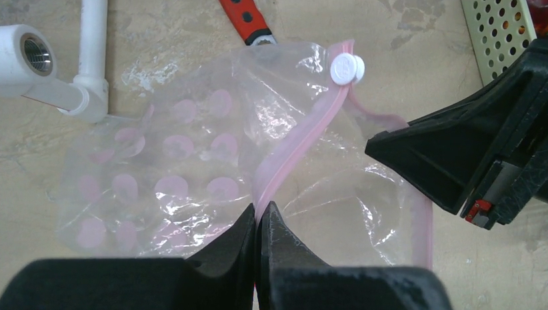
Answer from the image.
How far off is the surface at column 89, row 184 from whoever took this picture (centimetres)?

The camera is 32.7 cm from the surface at column 89, row 184.

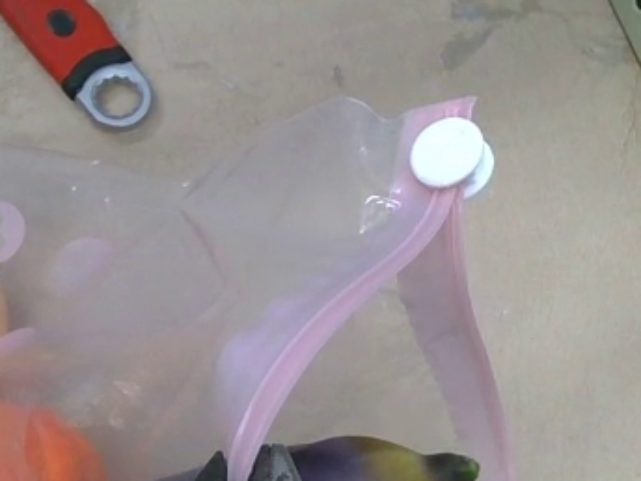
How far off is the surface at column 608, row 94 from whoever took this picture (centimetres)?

The camera is 41.4 cm from the surface at column 608, row 94.

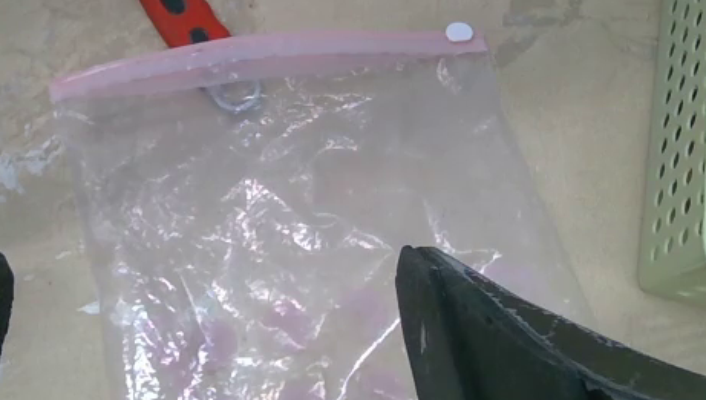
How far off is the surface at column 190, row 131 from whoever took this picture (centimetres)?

The camera is 38.6 cm from the surface at column 190, row 131.

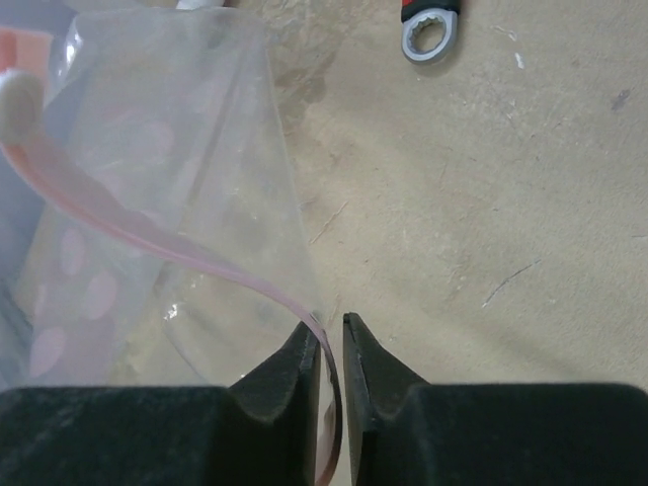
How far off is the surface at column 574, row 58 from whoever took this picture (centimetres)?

The camera is 21.1 cm from the surface at column 574, row 58.

